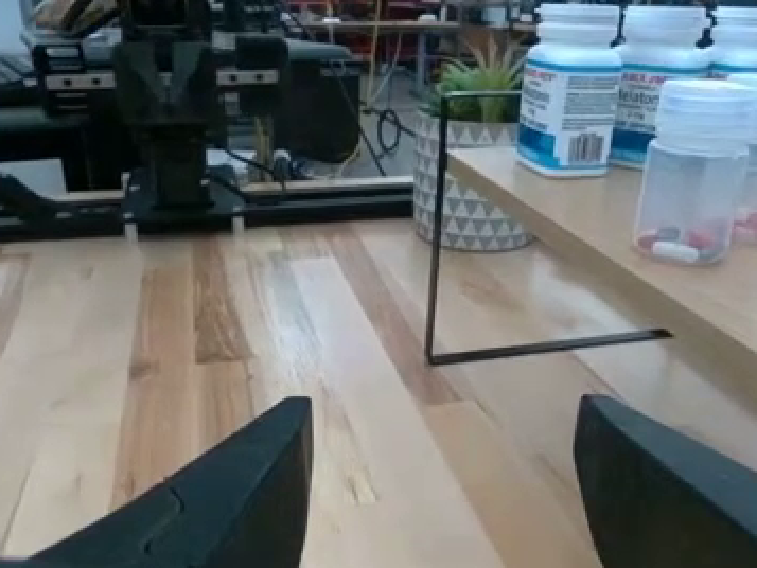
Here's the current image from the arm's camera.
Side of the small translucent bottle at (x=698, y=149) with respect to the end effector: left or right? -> Easy: right.
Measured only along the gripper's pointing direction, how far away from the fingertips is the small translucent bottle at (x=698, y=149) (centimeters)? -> Around 14.4cm to go.
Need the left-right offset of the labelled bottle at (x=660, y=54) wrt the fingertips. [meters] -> Maybe 0.135m to the right.
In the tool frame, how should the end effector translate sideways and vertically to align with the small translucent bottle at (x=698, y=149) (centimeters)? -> Move 9.7cm to the right and 2.5cm up.
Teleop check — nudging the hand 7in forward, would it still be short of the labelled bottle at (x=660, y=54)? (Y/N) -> Y
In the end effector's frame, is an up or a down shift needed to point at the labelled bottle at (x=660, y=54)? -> You'd move up.
